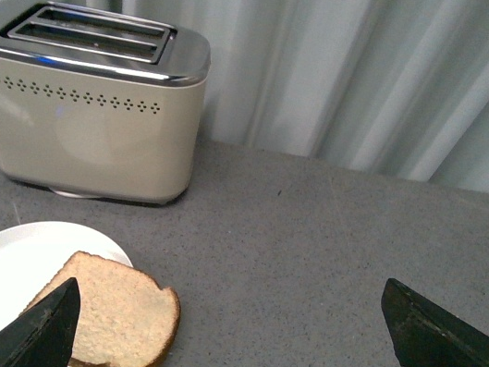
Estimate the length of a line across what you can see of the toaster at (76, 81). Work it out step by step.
Real size ≈ 22.8 cm
Edge pixels: (58, 192), (89, 8)
Size in the image = sqrt((89 - 58)^2 + (192 - 8)^2) = 187 px
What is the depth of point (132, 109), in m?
0.371
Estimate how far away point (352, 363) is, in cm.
35.9
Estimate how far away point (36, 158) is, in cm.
42.6
